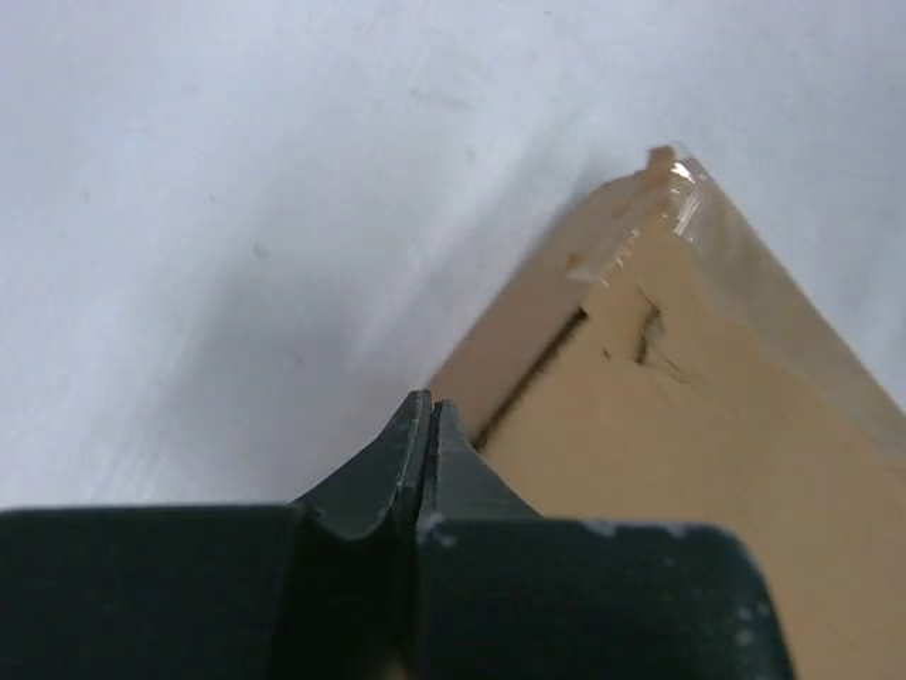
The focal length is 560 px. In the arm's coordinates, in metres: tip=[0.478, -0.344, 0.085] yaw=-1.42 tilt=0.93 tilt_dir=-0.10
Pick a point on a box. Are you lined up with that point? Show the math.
Box: pixel (653, 374)
Going straight down, the gripper lands at: (389, 393)
Gap right in the image ≈ 0.093 m
Gap up in the image ≈ 0.008 m
Image right, in the arm's axes = (cos(yaw), sin(yaw)) = (cos(-1.42), sin(-1.42)) = (0.150, -0.989)
Image up, in the arm's axes = (-sin(yaw), cos(yaw)) = (0.989, 0.150)
Move = gap right × image right + gap up × image up = 0.093 × (0.150, -0.989) + 0.008 × (0.989, 0.150) = (0.022, -0.091) m
Goal = tip + move = (0.478, -0.344) + (0.022, -0.091) = (0.500, -0.435) m
Length of the move = √(0.022² + (-0.091)²) = 0.094 m
Lined up (within 0.02 m)? 0.094 ≥ 0.02, so no
